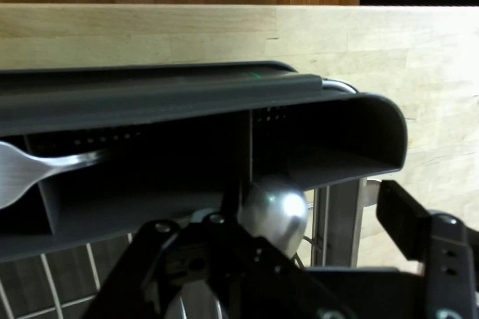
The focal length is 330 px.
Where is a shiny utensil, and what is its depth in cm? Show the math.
Location: (274, 214)
Opposite edges: (249, 194), (305, 227)
Size in pixels = sqrt((305 - 249)**2 + (227 - 194)**2) = 65 px
Physical size ~ 3.5 cm
Depth = focal length * physical size / size in pixels = 330 * 3.5 / 65 = 17.8 cm
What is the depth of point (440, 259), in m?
0.091
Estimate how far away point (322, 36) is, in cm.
32.7
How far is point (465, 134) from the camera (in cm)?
48.7
